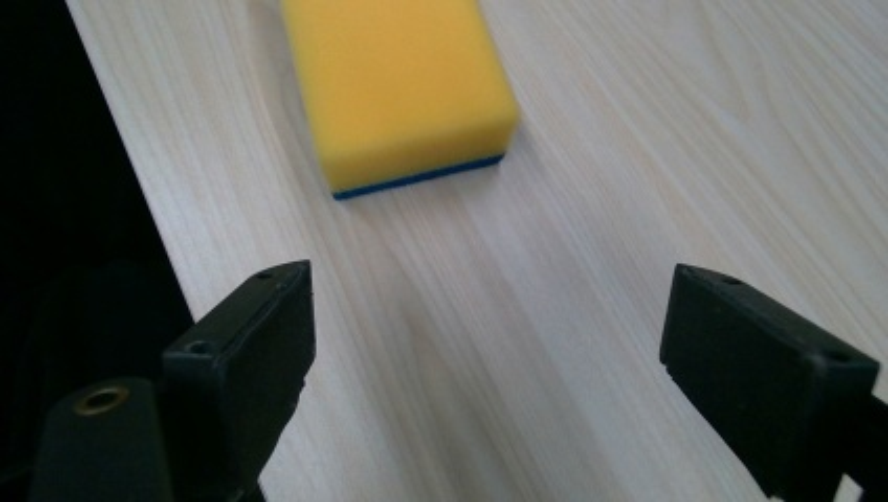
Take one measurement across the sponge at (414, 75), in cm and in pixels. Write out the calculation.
Physical span ≈ 6.7 cm
Opposite edges: (305, 101), (496, 56)
Span in the image = √((496 − 305)² + (101 − 56)²) = 196 px
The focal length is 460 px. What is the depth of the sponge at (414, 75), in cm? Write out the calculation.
Depth = focal length × physical span / span in the image = 460 × 6.7 / 196 = 15.7 cm
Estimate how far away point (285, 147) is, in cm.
18.0
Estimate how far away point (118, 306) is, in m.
0.292
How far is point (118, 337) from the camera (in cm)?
27.9
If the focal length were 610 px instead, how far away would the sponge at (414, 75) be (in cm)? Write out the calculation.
Depth = focal length × physical span / span in the image = 610 × 6.7 / 196 = 20.9 cm
